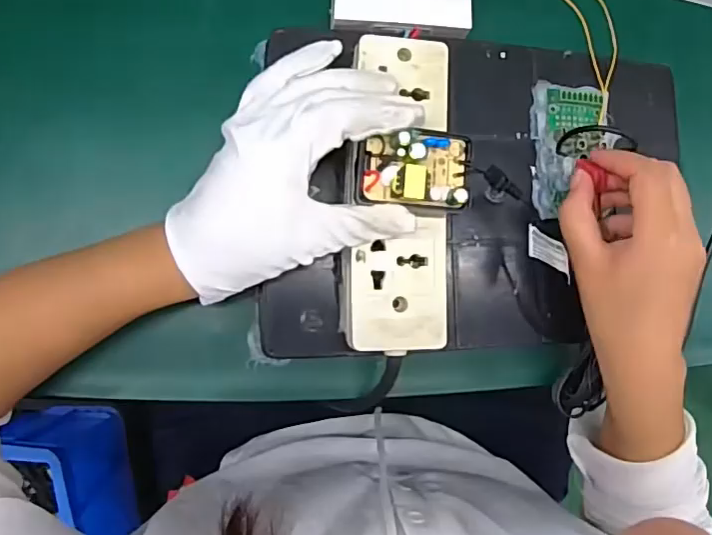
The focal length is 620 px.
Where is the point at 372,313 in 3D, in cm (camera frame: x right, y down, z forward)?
(0.9, 2.4, 31.8)

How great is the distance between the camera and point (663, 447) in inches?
13.18

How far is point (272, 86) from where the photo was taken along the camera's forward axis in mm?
321

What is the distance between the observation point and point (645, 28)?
414mm

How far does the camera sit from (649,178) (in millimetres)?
287

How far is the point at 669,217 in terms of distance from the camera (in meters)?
0.28

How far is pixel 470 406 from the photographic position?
51.9cm

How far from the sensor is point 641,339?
0.30 metres

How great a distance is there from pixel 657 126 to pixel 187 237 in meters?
0.31

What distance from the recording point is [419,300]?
1.043ft

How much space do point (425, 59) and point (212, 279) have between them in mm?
163

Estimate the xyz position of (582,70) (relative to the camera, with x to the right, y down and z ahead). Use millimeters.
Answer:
(144, -129, 366)

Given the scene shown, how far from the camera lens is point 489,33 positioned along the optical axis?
1.194 feet

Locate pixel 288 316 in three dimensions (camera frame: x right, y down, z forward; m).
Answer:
(-0.039, 0.028, 0.348)
